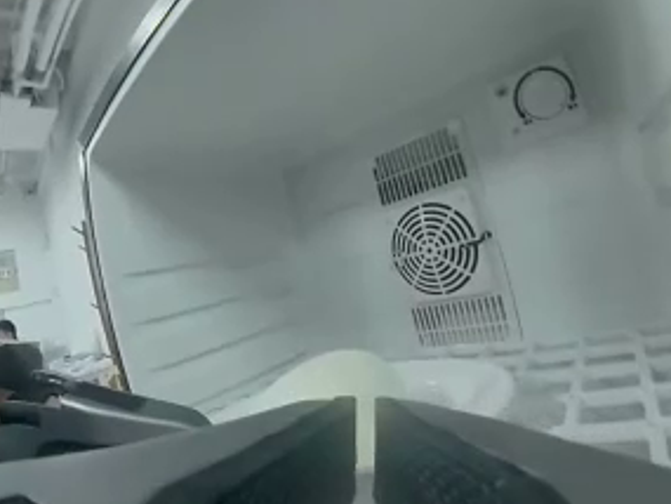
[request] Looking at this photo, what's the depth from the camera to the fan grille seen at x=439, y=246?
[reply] 29.1 cm
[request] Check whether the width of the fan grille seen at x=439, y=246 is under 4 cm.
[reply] Nope
